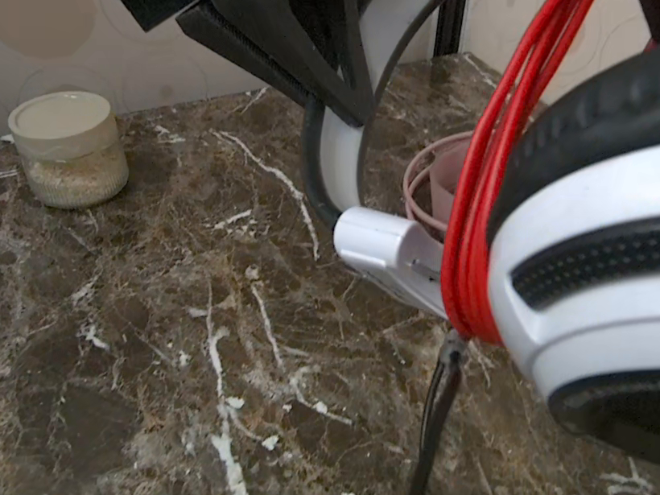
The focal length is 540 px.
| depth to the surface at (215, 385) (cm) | 40 |
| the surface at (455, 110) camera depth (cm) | 69 |
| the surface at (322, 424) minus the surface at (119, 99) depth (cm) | -34 |
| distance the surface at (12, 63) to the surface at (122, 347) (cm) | 39 |
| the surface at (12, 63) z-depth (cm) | 65 |
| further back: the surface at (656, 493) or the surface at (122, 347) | surface at (122, 347) |
